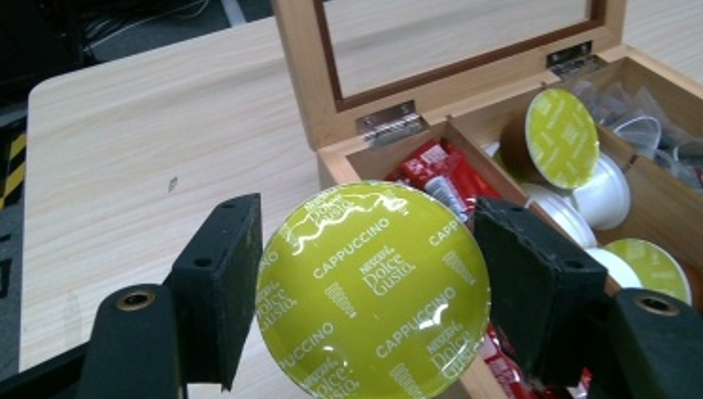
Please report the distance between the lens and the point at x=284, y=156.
Roughly 33.2 cm.
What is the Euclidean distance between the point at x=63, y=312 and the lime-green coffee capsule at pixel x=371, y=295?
Roughly 25.3 cm.
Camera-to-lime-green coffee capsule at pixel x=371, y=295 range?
Roughly 8.3 cm.
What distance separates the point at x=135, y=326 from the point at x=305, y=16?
Roughly 18.0 cm.
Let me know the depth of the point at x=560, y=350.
Roughly 7.4 cm.
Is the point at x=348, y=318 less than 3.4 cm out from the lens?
No.
